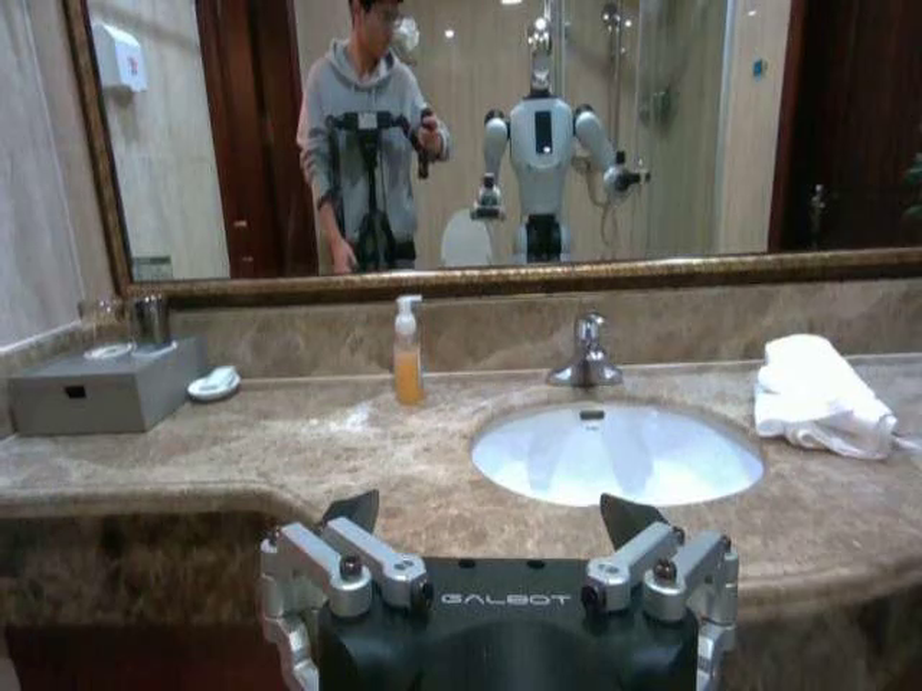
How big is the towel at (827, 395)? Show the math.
Actual size ≈ 11.7 cm
Opposite edges: (816, 447), (837, 352)
Size in pixels = √((837 − 816)² + (447 − 352)²) = 97 px
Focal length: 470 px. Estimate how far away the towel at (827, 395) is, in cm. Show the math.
Distance = focal length × actual size ÷ size in pixels = 470 × 11.7 ÷ 97 = 56.7 cm
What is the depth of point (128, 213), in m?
0.965
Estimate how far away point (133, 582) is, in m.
0.627
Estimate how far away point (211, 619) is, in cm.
64.0
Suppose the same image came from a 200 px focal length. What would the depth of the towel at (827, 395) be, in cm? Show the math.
Distance = focal length × actual size ÷ size in pixels = 200 × 11.7 ÷ 97 = 24.1 cm
